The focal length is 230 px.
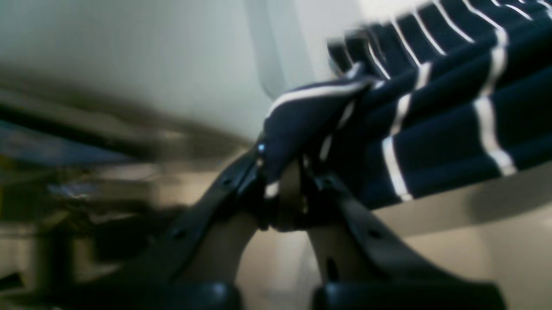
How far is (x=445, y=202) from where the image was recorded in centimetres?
28.5
